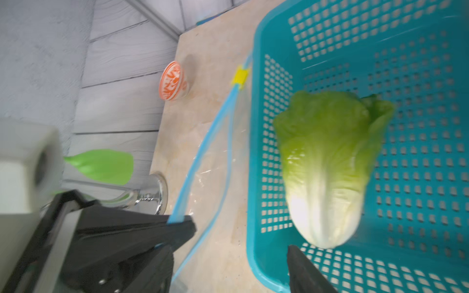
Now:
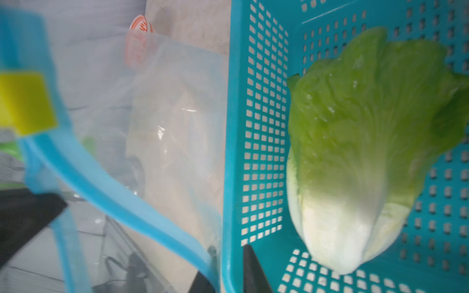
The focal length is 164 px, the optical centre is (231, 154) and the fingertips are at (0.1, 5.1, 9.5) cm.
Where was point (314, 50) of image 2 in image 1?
[312, 88]
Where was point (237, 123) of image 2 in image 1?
[257, 140]
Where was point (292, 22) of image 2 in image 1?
[295, 68]
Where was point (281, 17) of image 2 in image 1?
[287, 66]
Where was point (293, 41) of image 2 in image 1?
[296, 81]
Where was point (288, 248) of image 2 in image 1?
[298, 240]
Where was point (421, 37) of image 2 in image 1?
[385, 81]
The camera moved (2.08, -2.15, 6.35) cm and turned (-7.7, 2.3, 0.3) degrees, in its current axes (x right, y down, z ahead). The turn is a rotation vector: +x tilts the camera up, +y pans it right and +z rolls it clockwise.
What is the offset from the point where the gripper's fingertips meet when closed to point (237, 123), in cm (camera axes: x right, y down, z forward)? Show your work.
Match in image 1: (257, 140)
Lens distortion: small
With the camera's turn undone = (257, 140) rotated by (7.7, -2.3, -0.3) degrees = (251, 117)
Shift in x = 251 − 237 = 14 px
Pixels from centre = 251 − 231 = 20 px
Depth = (focal length × move right − pixels from centre × move ahead) ÷ shift = (164 × 2.08 − 20 × 6.35) ÷ 14 = (341.12 − 127) ÷ 14 = 214.12 ÷ 14 = 15.3 cm
Right of the camera ≈ 0.6 cm
Down from the camera ≈ -2.7 cm
From the fingertips = (right, down, depth) − fingertips = (0.6, -2.7, 15.3) − (0.1, 5.1, 9.5) = (0.5, -7.8, 5.8) cm
Would closing now pinch that exact spot? no
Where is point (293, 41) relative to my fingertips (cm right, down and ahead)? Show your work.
Match in image 1: (296, 81)
Lens distortion: small
With the camera's turn undone = (296, 81) rotated by (7.7, -2.3, -0.3) degrees = (292, 54)
Shift in y = 54 − 41 = 13 px
Pixels from centre = 54 − 154 = -100 px
Depth = (focal length × move down − pixels from centre × move ahead) ÷ shift = (164 × (-2.15) − (-100) × 6.35) ÷ 13 = (-352.6 − (-635)) ÷ 13 = 282.4 ÷ 13 = 21.7 cm
Right of the camera ≈ 8.2 cm
Down from the camera ≈ -14.0 cm
From the fingertips = (right, down, depth) − fingertips = (8.2, -14.0, 21.7) − (0.1, 5.1, 9.5) = (8.1, -19.1, 12.2) cm
Would closing now pinch that exact spot? no
